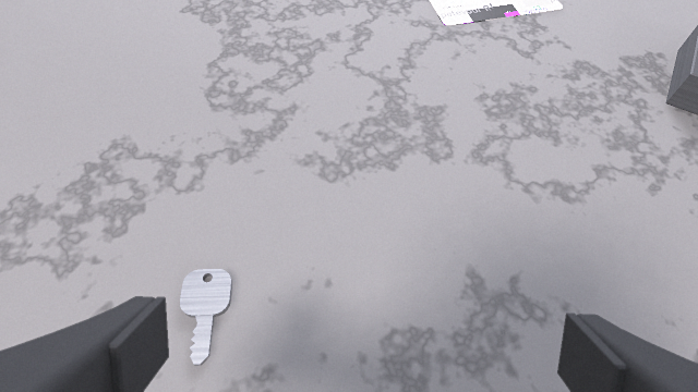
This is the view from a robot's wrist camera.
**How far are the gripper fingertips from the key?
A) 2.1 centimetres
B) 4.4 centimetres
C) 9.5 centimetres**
C

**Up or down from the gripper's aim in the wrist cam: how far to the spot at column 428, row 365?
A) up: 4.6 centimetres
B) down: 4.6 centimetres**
B

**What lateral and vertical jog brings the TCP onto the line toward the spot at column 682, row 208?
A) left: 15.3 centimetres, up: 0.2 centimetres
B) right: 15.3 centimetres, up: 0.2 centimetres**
B

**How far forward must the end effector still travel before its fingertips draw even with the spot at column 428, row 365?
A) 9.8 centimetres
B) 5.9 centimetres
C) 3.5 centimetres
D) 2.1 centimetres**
B

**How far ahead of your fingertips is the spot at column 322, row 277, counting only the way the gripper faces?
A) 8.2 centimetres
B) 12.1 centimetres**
A

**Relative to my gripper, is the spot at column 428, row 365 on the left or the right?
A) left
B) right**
B

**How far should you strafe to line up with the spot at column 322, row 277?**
Left: 1.7 centimetres.

